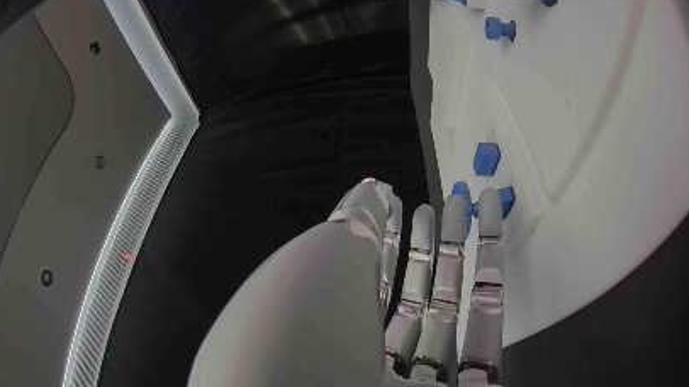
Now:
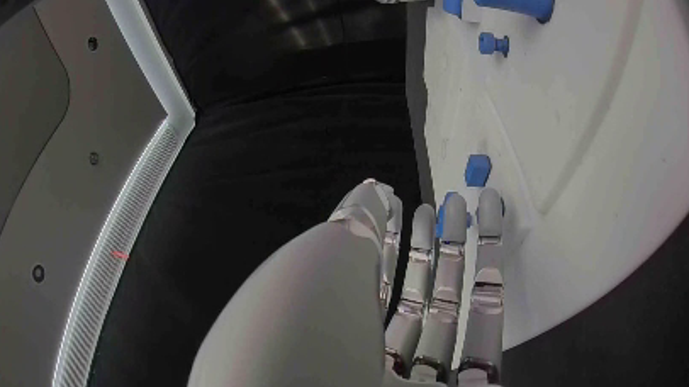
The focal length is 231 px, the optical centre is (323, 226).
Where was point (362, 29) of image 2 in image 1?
[364, 22]
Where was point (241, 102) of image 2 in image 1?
[245, 100]
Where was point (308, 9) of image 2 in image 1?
[309, 4]
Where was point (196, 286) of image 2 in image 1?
[203, 284]
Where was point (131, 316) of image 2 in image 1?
[140, 317]
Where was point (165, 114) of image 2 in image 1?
[169, 115]
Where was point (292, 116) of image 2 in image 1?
[297, 112]
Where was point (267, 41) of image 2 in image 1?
[269, 38]
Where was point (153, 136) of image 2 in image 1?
[158, 137]
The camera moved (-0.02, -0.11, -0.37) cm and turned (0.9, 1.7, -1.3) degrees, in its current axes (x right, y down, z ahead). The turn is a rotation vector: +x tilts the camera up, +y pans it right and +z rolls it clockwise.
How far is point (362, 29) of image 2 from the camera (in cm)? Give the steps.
Same point in image 1: (364, 22)
Lens distortion: too large to triangulate
Depth by eye ≈ 107.1 cm
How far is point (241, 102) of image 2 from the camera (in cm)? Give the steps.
Same point in image 1: (245, 100)
Lens distortion: too large to triangulate
Depth by eye ≈ 162.5 cm
